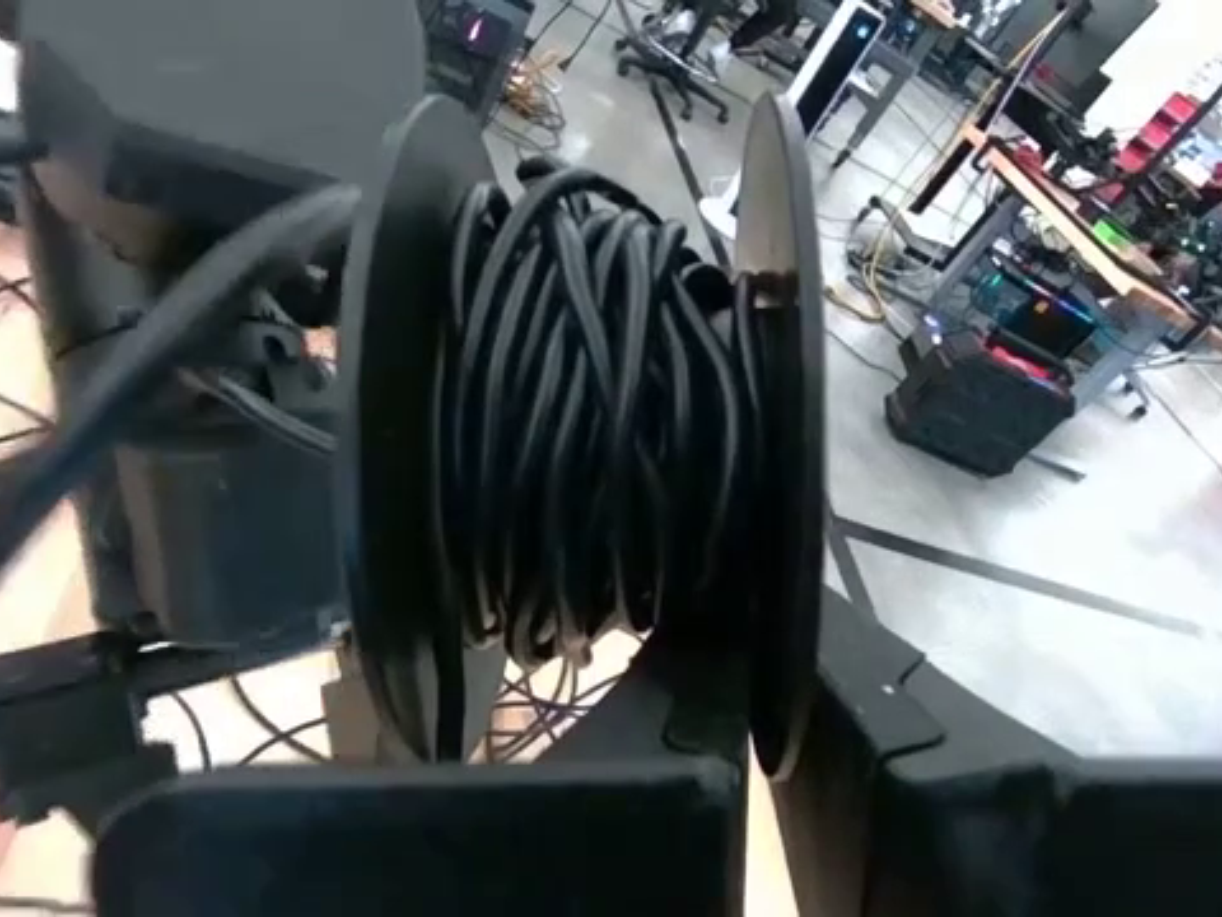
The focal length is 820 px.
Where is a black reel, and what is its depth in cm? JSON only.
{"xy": [439, 622], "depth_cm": 9.0}
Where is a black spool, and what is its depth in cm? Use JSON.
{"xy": [426, 673], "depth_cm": 8.9}
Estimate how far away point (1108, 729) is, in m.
2.102
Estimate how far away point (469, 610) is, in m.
0.092
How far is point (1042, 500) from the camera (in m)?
2.908
